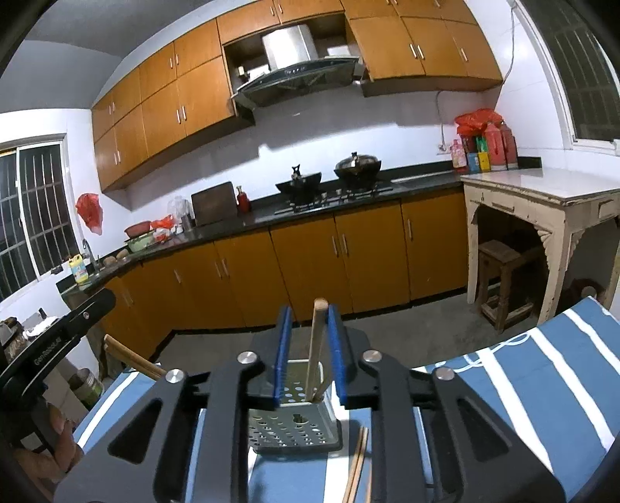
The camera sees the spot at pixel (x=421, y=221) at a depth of 1.3 m.
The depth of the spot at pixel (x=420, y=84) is 1.3 m.
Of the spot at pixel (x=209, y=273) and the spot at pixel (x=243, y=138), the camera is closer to the spot at pixel (x=209, y=273).
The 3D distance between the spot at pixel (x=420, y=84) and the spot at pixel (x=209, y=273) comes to 2.0 m.
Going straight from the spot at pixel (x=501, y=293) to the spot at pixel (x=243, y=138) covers 2.1 m.
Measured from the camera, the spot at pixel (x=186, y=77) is 1.3 m away.
